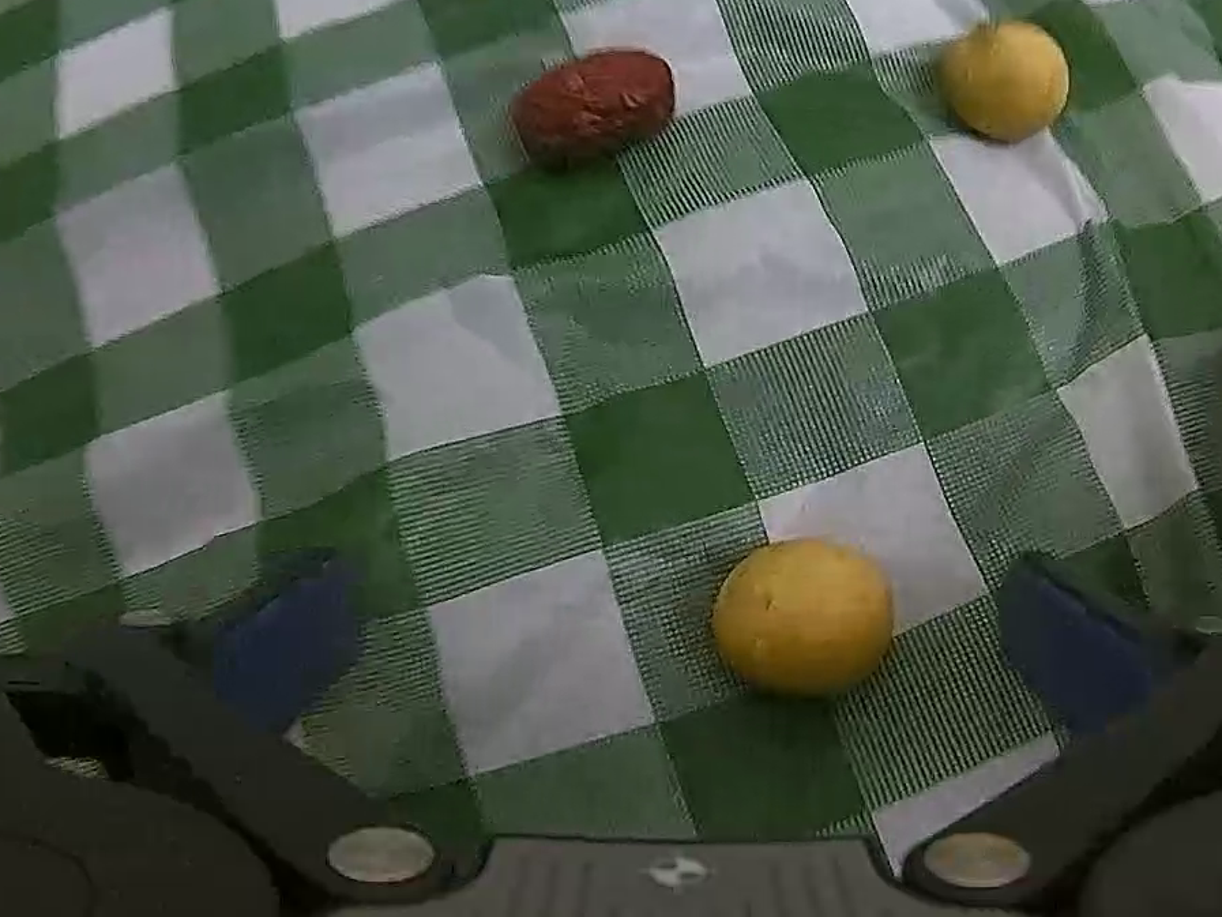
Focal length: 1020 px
Input: Suppose I flip the picture like a mirror. Where does the dark red date land relative to the yellow round fruit at x=805, y=619: left or right?
Output: right
Input: Which is nearer the right edge of the frame, the dark red date or the yellow round fruit at x=805, y=619?
Output: the yellow round fruit
